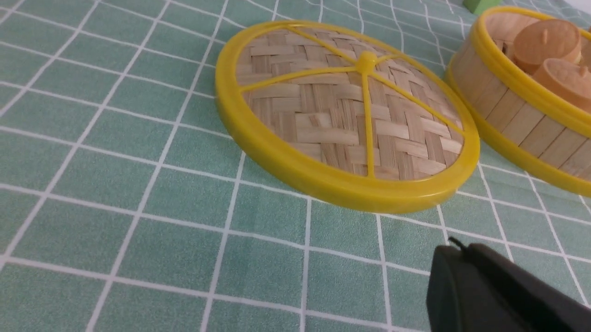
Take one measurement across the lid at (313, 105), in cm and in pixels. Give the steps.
Real span ~ 20.6 cm
Edge pixels: (216, 69), (475, 167)
Span in the image = sqrt((475 - 216)**2 + (167 - 69)**2) = 277 px
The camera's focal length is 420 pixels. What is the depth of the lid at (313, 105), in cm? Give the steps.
Depth = focal length * real span / span in the image = 420 * 20.6 / 277 = 31.2 cm
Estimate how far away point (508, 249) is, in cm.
28.8
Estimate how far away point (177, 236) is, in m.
0.224
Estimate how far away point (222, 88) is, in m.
0.296
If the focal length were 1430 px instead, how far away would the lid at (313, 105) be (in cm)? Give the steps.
Depth = focal length * real span / span in the image = 1430 * 20.6 / 277 = 106.3 cm
